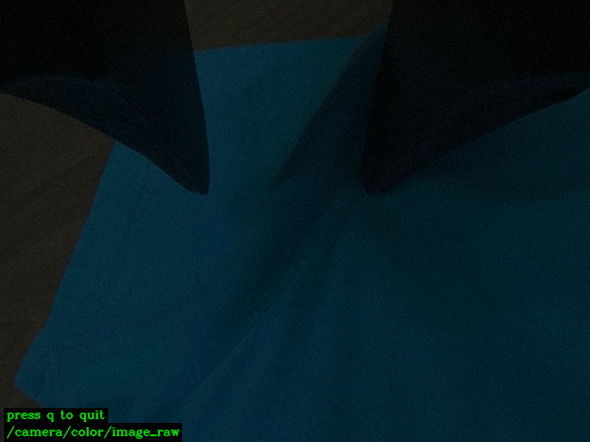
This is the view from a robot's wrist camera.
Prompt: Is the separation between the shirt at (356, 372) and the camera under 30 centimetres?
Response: yes

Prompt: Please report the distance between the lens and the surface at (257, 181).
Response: 17.6 centimetres

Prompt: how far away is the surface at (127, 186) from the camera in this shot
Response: 20.9 centimetres

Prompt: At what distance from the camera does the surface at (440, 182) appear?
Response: 14.4 centimetres

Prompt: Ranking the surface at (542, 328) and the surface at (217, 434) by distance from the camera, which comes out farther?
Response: the surface at (217, 434)

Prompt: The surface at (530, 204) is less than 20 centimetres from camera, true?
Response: yes

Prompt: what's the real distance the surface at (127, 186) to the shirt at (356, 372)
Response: 13.4 centimetres

